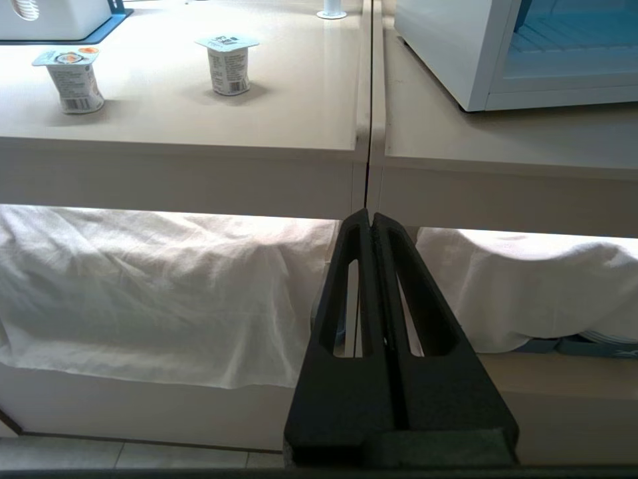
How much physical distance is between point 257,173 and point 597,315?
0.66 meters

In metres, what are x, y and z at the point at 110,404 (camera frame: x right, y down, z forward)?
(-0.463, 0.366, 0.972)

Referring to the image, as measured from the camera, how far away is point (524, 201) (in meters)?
0.49

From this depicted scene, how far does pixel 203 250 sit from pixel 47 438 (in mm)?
788

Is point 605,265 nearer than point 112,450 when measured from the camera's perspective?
Yes

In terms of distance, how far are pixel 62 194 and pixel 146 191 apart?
0.365 feet

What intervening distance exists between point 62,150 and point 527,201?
53.3cm

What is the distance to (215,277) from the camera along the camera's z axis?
2.611ft

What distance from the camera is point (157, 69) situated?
2.095 ft

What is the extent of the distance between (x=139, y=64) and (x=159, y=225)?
304 millimetres

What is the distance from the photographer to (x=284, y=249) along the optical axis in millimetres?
772

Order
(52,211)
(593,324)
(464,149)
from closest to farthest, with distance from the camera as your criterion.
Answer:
(464,149), (593,324), (52,211)

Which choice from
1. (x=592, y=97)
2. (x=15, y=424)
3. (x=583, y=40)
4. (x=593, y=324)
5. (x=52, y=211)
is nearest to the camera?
(x=592, y=97)

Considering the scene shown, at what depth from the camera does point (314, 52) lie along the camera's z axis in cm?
68.8

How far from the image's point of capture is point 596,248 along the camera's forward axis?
709 millimetres

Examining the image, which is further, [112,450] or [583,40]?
[112,450]

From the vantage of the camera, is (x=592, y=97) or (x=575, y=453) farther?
(x=575, y=453)

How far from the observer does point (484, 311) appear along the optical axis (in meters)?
0.78

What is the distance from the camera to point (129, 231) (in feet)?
2.79

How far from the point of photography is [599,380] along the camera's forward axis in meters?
0.81

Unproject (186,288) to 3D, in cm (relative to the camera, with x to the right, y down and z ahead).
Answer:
(-24.4, 9.0, 81.0)

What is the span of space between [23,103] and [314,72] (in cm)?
37.9

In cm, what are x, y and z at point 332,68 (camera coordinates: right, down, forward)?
(2.0, -25.1, 63.9)
